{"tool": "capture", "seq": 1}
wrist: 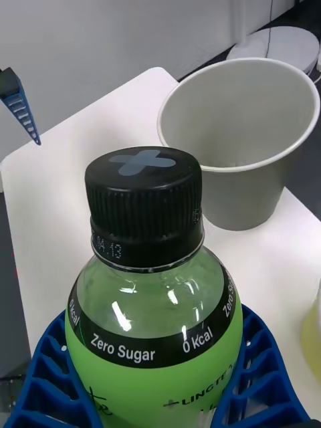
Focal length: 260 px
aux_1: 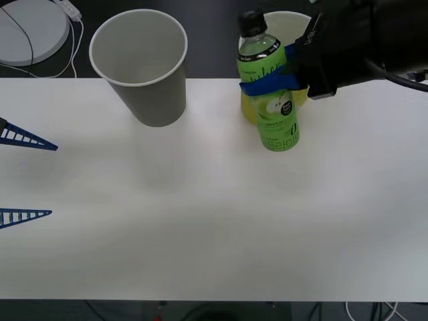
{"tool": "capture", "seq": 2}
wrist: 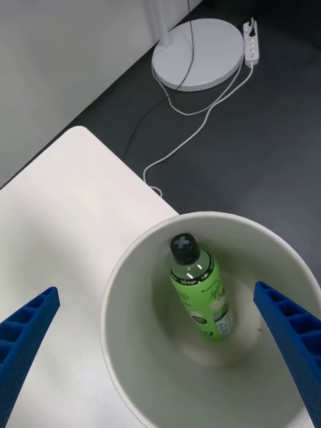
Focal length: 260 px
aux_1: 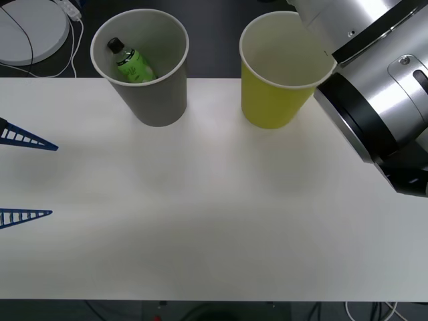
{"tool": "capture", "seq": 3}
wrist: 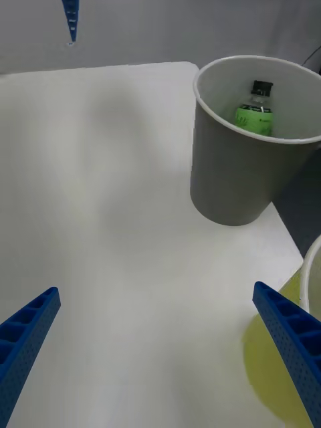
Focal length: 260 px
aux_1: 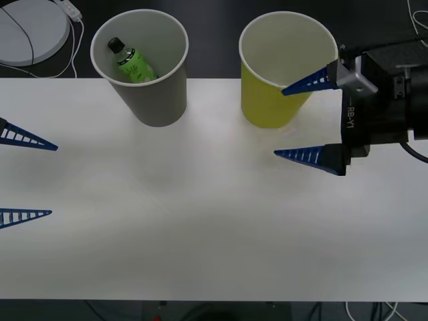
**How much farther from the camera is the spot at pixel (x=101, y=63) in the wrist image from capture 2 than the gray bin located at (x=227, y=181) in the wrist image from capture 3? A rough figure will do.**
118 cm.

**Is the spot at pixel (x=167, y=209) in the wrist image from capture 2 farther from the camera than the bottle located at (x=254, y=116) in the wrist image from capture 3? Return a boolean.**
True

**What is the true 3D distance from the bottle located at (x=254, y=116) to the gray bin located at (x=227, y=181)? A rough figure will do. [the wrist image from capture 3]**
Around 12 cm.

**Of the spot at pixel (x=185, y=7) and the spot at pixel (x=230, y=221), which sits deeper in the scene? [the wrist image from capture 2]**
The spot at pixel (x=185, y=7).

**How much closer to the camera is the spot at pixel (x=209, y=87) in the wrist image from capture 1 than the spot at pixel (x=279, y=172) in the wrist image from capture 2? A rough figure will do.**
84 cm.

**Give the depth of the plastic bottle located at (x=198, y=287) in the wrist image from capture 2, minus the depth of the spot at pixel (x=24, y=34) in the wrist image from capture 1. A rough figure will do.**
-99 cm.

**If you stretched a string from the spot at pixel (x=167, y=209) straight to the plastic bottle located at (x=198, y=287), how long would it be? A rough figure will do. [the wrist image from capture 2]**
Around 26 cm.

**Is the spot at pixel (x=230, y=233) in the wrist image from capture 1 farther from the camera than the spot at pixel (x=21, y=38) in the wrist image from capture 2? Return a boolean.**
False

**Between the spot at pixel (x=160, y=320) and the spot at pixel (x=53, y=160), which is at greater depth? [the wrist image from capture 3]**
The spot at pixel (x=53, y=160).

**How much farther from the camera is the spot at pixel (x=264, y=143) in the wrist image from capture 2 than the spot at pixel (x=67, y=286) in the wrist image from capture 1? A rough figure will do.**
78 cm.

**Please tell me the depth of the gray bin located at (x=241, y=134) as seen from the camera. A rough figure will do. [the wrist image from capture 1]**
Around 50 cm.

